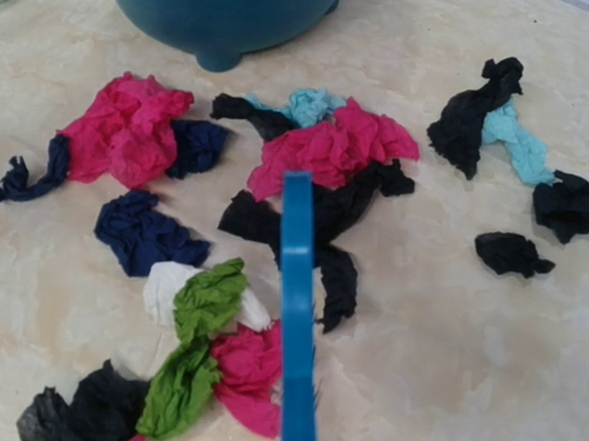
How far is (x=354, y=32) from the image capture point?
1.387 ft

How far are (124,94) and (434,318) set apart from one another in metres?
0.26

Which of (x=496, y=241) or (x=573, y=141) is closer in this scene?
(x=496, y=241)

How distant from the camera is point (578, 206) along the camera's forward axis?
0.31 metres

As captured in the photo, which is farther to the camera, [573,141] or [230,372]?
[573,141]

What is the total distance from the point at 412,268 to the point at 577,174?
0.507 ft

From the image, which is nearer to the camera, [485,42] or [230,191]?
[230,191]

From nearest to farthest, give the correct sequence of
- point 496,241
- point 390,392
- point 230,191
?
point 390,392, point 496,241, point 230,191

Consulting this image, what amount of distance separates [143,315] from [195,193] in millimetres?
90

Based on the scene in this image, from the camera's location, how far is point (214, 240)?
32.3 centimetres

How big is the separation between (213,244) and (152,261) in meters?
0.04

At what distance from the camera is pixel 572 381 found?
27.5 cm

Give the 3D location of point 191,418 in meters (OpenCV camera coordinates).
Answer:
(-0.053, 0.102, 0.251)

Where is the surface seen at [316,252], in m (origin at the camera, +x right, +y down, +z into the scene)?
(0.013, 0.019, 0.304)

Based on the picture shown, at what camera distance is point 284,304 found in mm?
122

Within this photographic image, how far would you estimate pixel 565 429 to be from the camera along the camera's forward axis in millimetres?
261

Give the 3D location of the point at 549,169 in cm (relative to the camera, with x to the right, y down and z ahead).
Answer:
(18.4, -3.7, 34.6)

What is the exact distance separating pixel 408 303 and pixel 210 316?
118mm

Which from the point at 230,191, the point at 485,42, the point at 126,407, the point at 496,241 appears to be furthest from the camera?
the point at 485,42

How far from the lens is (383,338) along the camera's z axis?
29.1cm

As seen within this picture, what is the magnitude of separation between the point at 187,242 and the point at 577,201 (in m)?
0.25

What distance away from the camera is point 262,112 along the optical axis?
34.1cm

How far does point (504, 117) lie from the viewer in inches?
13.62
